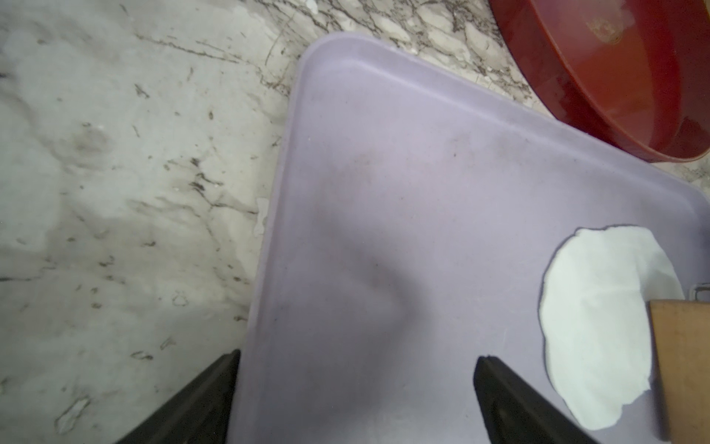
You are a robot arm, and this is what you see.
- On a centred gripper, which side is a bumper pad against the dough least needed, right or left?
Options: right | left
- left
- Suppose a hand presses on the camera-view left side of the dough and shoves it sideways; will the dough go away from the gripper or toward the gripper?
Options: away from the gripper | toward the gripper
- away from the gripper
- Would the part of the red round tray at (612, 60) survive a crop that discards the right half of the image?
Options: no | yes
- no
